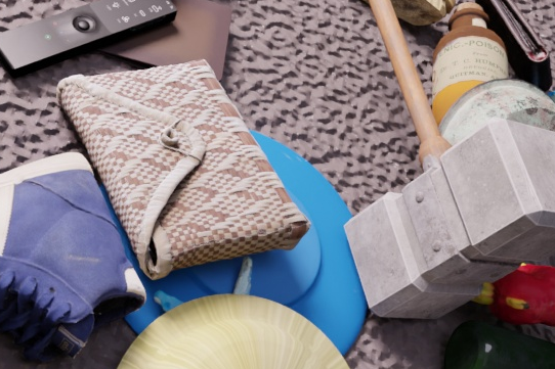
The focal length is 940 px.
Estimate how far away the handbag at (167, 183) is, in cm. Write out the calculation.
Opposite edges: (60, 81), (305, 232)
Actual span ≈ 20.5 cm
Apparent span = √((305 − 60)² + (232 − 81)²) = 288 px
Depth = focal length × actual span ÷ apparent span = 940 × 20.5 ÷ 288 = 66.9 cm
